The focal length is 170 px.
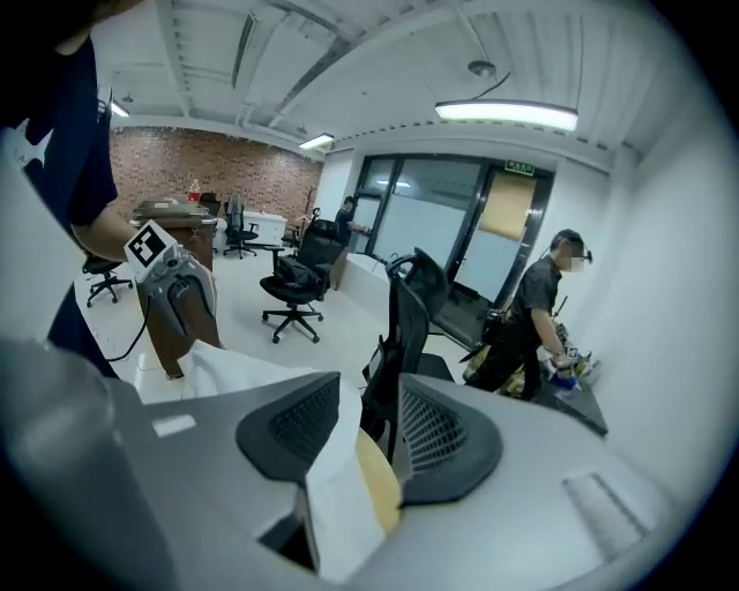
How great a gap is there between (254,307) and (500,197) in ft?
11.133

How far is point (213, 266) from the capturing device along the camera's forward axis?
2.281 m

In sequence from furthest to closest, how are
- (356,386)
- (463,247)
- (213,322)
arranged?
(463,247)
(356,386)
(213,322)

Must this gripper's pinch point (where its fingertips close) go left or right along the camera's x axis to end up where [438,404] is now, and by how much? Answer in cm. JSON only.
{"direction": "right", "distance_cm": 3.9}

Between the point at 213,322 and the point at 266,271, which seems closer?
the point at 213,322

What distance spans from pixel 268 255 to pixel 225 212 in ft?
4.025

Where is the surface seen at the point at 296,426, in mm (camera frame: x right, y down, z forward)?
(-37, 67, 68)

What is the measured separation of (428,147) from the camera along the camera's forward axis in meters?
2.228

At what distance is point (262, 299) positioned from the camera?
198.6 centimetres

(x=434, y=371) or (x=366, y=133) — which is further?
(x=366, y=133)

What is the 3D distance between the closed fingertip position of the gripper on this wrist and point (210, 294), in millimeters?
310

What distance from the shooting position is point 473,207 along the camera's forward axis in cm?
207.6

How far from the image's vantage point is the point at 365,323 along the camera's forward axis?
88.58 inches

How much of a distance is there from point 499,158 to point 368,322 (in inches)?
113.11

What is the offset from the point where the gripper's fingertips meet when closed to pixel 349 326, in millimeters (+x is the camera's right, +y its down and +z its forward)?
(-259, 401, 1982)

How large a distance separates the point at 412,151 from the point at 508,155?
5.339 feet

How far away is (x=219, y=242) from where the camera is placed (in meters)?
2.751

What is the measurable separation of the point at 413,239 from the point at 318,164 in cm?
345.3

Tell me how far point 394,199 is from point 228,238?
10.923 ft

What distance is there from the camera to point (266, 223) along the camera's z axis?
3.357 m

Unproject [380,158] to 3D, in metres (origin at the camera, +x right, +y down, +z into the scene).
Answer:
(0.201, -2.763, 3.167)

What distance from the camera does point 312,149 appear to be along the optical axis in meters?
3.499

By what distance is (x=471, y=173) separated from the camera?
2.031 m

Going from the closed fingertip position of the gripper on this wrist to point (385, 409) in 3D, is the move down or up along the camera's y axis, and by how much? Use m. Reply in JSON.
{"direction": "down", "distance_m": 0.477}

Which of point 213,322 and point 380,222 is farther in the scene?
point 380,222

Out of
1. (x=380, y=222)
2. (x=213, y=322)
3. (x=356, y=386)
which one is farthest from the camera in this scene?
(x=380, y=222)

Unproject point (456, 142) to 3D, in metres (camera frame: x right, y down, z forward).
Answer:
(1.190, -2.039, 1.835)
